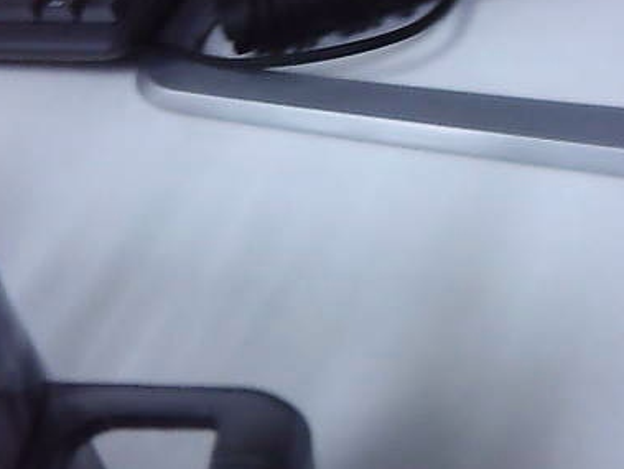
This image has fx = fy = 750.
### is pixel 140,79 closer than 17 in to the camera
yes

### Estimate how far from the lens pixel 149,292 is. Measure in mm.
235 mm

